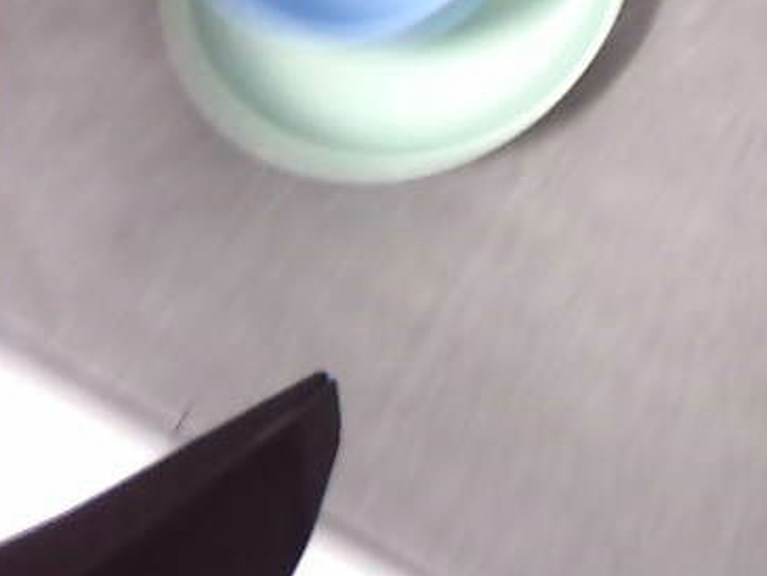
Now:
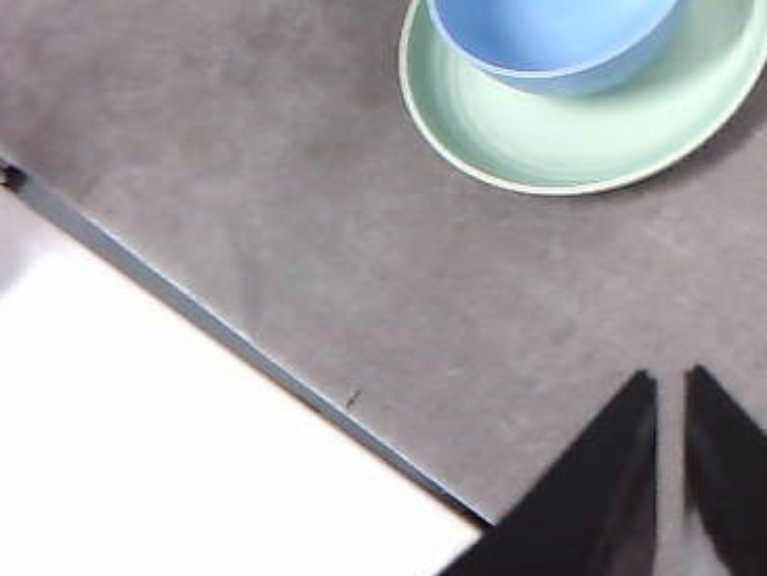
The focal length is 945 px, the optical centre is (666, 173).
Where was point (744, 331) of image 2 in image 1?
[628, 311]
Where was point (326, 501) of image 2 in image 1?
hidden
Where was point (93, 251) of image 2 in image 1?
out of view
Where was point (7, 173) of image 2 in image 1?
out of view
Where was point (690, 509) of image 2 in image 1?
on the gripper
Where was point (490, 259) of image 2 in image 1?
[322, 247]
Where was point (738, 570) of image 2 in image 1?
on the gripper
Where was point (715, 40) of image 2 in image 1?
out of view
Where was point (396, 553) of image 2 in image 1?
out of view
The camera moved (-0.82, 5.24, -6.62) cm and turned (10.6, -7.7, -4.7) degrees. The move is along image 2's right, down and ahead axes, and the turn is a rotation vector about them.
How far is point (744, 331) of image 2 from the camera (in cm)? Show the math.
Match in image 1: (628, 311)
Lens distortion: small
With the camera's turn undone = (628, 311) rotated by (-10.6, 7.7, 4.7) degrees = (737, 499)
Disparity in y = 499 - 331 = 168 px
Pixels from centre = 499 - 173 = 326 px
Depth = (focal length × move down - pixels from centre × move ahead) / disparity = (945 × 5.24 - 326 × (-6.62)) / 168 = (4951.8 - (-2158.12)) / 168 = 7109.92 / 168 = 42.3 cm
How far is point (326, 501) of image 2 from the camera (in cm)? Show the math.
Match in image 1: hidden, so can't triangulate
Depth by eye ≈ 42.9 cm
